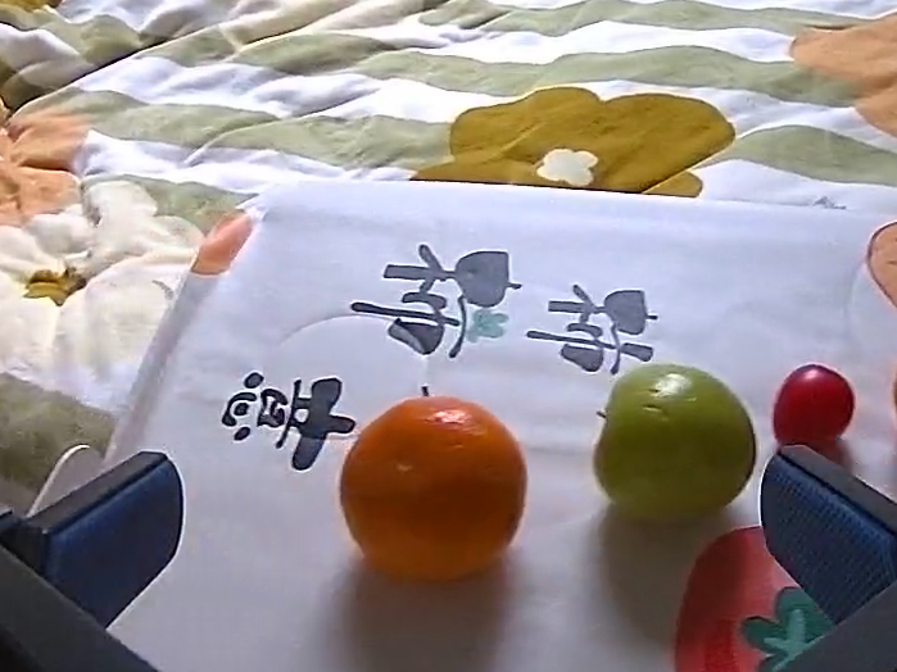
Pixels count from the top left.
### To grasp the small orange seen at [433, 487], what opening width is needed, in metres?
0.059 m

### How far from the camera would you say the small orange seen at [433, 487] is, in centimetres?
28.8 cm

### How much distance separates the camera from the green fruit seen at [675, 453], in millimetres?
298 mm

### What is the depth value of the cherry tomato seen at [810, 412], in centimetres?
33.0 cm

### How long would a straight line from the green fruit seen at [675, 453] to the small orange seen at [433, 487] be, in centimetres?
7.8 cm

